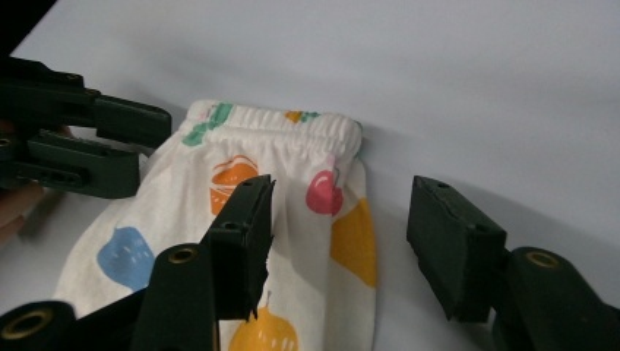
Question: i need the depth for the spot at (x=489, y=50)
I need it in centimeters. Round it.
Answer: Close to 14 centimeters.

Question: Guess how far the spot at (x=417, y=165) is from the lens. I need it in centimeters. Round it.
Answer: Roughly 13 centimeters.

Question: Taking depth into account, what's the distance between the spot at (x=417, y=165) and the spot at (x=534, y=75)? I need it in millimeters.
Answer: About 57 millimeters, straight-line.

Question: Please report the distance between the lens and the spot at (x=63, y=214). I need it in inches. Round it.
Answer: Its depth is about 8 inches.

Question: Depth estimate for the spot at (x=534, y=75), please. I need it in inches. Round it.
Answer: It's about 5 inches away.

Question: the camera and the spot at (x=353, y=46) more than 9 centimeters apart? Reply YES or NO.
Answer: YES.

